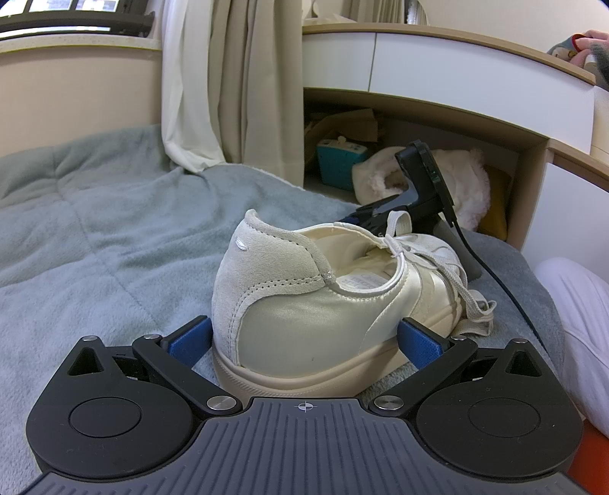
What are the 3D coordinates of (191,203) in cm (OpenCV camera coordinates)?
(-14.9, -7.2, 35.6)

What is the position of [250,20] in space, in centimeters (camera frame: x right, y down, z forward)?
(-11.0, -49.2, 43.0)

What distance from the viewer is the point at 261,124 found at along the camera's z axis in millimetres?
537

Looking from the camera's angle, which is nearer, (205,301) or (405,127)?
(205,301)

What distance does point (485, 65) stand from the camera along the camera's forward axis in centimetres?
37.2

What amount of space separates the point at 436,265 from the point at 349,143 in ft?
2.34

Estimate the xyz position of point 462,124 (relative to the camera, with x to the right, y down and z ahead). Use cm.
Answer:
(40.5, -34.1, 59.1)

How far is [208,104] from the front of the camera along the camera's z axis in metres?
0.52

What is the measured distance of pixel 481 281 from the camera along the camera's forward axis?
0.29m

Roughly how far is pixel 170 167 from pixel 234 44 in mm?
296

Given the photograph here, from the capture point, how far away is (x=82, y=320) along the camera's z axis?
152 mm

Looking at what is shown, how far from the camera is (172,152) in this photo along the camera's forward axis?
0.48 meters

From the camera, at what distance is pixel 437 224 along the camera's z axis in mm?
291

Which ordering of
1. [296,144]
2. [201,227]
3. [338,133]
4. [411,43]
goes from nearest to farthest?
1. [201,227]
2. [411,43]
3. [296,144]
4. [338,133]

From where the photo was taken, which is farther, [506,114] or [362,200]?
[362,200]

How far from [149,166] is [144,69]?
0.28 metres

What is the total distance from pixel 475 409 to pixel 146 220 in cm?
34.7

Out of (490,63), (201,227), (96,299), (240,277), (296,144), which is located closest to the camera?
(240,277)

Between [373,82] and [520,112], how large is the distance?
308mm

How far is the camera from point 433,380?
0.225ft

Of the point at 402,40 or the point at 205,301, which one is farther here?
the point at 402,40

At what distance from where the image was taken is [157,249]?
0.777ft

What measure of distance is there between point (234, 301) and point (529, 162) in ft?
2.59
